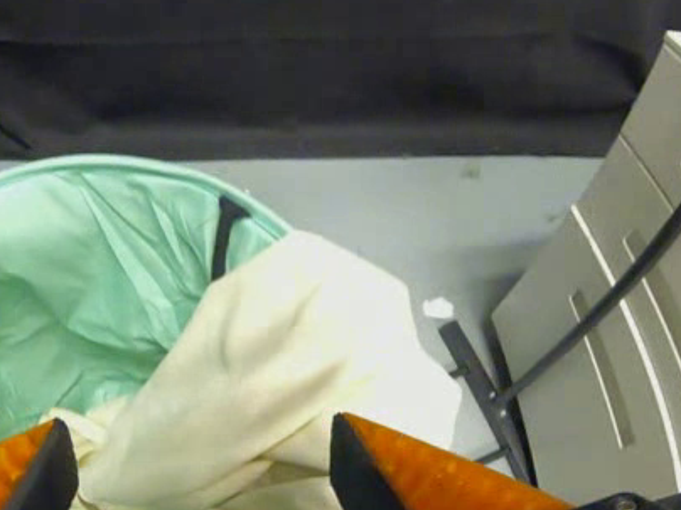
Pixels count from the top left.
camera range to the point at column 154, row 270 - 41.6 cm
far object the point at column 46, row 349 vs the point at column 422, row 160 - The point at column 422, row 160
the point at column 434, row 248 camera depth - 92.5 cm
